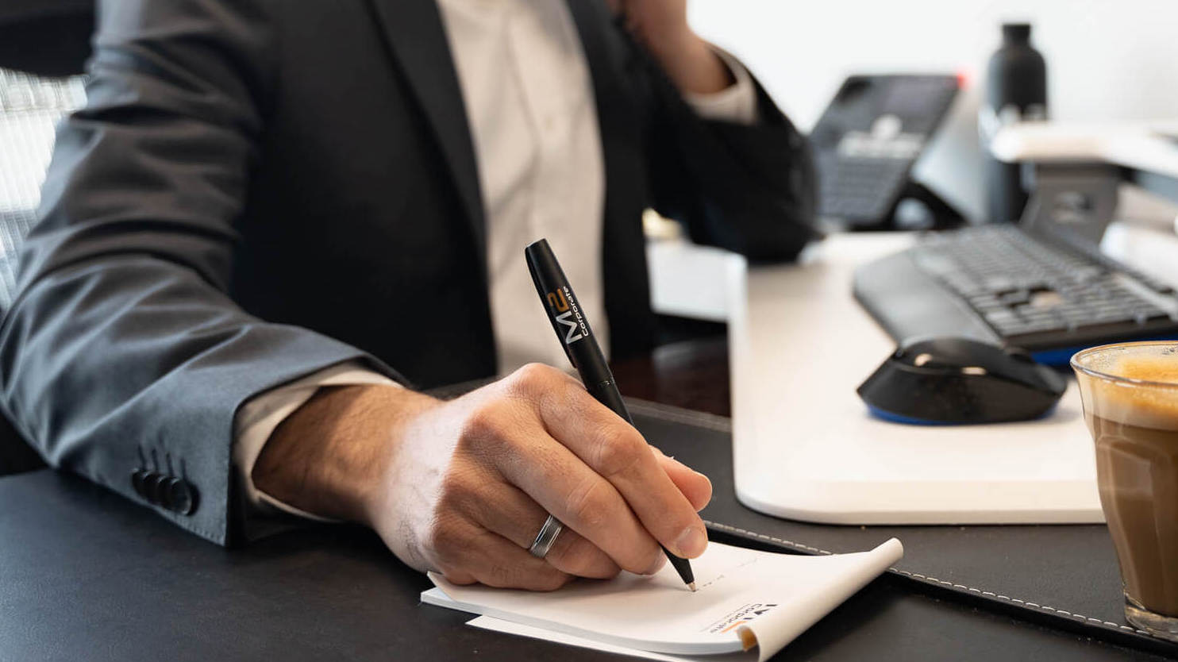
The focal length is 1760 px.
Checking: how far is the surface at (114, 86) from my camera right now, in millimetres?
Answer:
Estimated at 1010 millimetres.
Less than 500 millimetres between the lens and the black keyboard at (1025, 290)? True or false?
Answer:
False
Tell me which of the black computer mouse at (960, 384) and the black pen at (583, 348) sits nearer to the lens.
Answer:
Looks like the black pen.
Find the distance between the surface at (740, 144) and the camera. I need it in millimetres.
Answer:
Close to 1358 millimetres.
